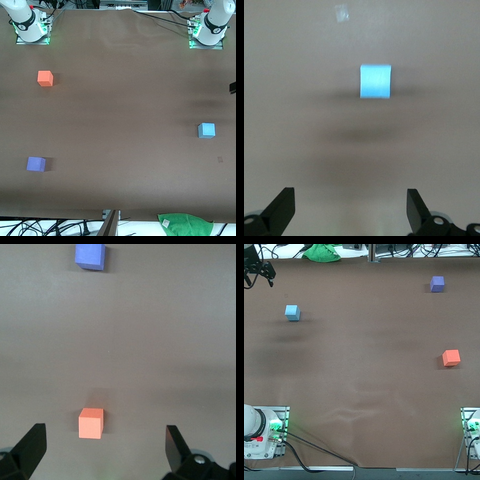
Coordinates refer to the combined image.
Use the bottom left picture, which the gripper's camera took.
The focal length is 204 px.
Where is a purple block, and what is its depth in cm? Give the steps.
Pixel: (89, 252)
Opposite edges: (75, 251), (104, 254)
Size in pixels = sqrt((104 - 75)**2 + (254 - 251)**2) = 29 px
Actual size ~ 6.9 cm
Distance from the camera = focal length * actual size / size in pixels = 204 * 6.9 / 29 = 48.5 cm
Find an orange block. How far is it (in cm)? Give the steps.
Pixel: (91, 423)
Opposite edges: (90, 438), (91, 408)
Size in pixels = sqrt((91 - 90)**2 + (438 - 408)**2) = 30 px
Actual size ~ 8.3 cm
Distance from the camera = focal length * actual size / size in pixels = 204 * 8.3 / 30 = 56.4 cm
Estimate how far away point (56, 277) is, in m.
0.53
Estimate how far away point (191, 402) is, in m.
0.59
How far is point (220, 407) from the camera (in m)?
0.59
